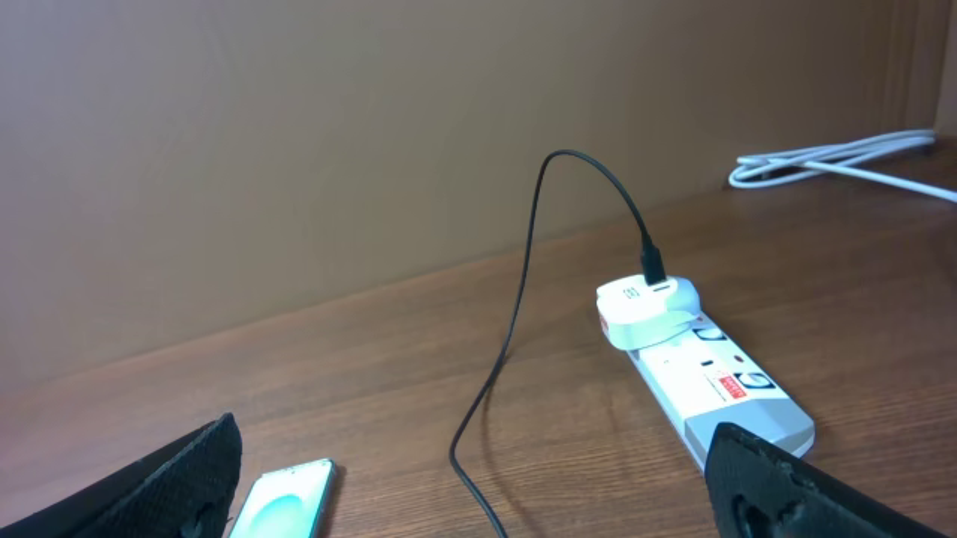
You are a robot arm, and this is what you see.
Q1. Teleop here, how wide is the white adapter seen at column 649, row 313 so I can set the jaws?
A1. 6.8 cm

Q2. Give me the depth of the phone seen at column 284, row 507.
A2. 34.0 cm

